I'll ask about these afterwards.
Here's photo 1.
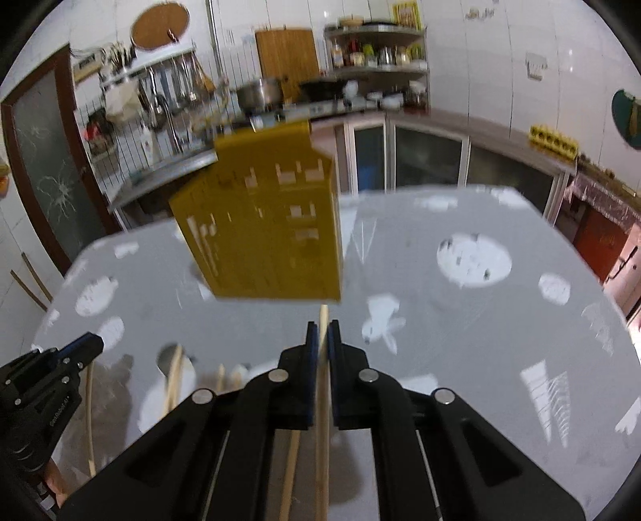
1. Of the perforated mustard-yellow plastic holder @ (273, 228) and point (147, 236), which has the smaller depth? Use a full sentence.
Between the perforated mustard-yellow plastic holder @ (273, 228) and point (147, 236), the one that comes first in depth is the perforated mustard-yellow plastic holder @ (273, 228).
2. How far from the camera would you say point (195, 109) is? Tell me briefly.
Point (195, 109) is at a depth of 1.103 m.
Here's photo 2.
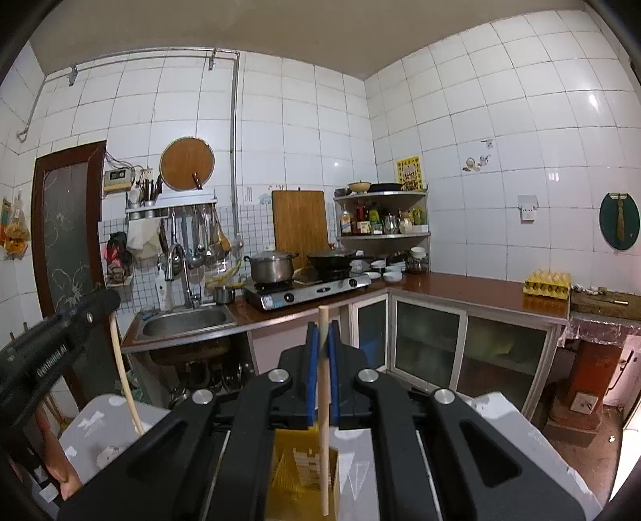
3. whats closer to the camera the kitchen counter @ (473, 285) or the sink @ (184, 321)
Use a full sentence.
Looking at the kitchen counter @ (473, 285) and the sink @ (184, 321), what sits nearer the lens is the sink.
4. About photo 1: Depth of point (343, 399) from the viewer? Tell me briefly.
The z-distance from the camera to point (343, 399) is 0.067 m.
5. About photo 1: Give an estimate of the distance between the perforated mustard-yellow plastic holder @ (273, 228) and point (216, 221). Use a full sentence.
Measured point to point, the perforated mustard-yellow plastic holder @ (273, 228) and point (216, 221) are 0.053 m apart.
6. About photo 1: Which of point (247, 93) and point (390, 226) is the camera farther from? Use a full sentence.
Of point (247, 93) and point (390, 226), the one sitting further away is point (247, 93).
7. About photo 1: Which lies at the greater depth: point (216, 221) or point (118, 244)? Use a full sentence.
Comparing point (118, 244) and point (216, 221), the more distant object is point (118, 244).
